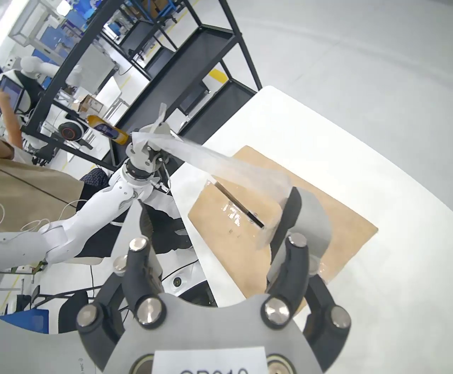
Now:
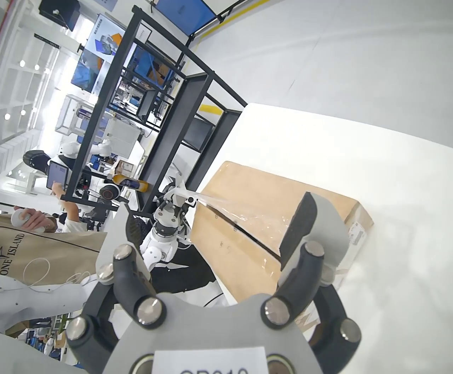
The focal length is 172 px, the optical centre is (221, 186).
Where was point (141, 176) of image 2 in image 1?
[118, 125]
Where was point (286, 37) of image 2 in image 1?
[309, 24]
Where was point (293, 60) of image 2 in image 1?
[308, 52]
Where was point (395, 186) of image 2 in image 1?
[385, 213]
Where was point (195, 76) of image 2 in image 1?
[215, 29]
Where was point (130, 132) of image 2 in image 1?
[103, 63]
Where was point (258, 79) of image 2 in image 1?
[268, 57]
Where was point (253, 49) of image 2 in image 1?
[271, 22]
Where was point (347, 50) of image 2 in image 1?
[361, 65]
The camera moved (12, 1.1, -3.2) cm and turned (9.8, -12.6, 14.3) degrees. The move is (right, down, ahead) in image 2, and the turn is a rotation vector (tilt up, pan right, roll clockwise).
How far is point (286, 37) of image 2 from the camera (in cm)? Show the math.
In image 1: (309, 24)
Lens distortion: too large to triangulate
Depth ~ 146.3 cm
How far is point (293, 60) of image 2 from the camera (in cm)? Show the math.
In image 1: (308, 52)
Lens distortion: too large to triangulate
Depth ~ 132.0 cm
